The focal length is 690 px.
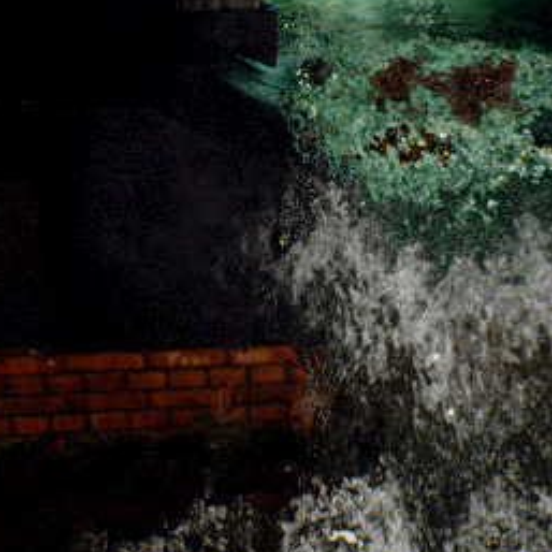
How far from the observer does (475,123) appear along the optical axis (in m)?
4.09

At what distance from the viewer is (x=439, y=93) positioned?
4826 millimetres

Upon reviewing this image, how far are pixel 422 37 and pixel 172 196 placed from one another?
5.76m

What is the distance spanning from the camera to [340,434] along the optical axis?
326cm

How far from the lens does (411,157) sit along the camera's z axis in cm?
304

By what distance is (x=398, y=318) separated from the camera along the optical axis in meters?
2.88

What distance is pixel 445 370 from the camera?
337cm

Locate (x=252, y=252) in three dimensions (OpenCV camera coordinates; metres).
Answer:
(-0.08, -0.11, 2.70)

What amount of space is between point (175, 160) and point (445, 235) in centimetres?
110

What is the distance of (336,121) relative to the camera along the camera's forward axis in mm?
3514

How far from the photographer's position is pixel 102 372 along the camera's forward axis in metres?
3.01

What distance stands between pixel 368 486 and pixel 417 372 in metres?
0.65

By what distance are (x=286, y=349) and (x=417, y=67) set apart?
11.9ft

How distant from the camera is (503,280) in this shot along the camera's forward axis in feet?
10.1

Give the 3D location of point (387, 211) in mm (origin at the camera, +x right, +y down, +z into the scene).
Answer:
(441, -266, 2649)

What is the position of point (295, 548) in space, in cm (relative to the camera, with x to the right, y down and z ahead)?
(11, 127, 355)
